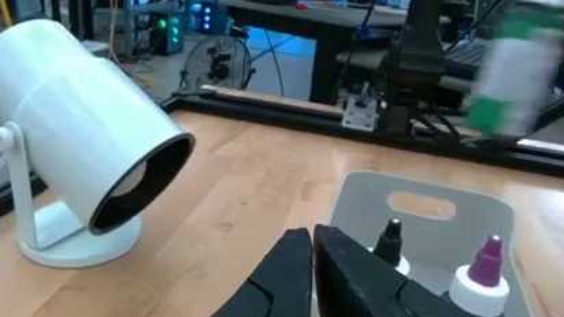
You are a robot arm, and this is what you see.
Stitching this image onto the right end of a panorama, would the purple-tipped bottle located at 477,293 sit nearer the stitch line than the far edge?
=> no
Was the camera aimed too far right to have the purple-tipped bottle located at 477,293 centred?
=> no
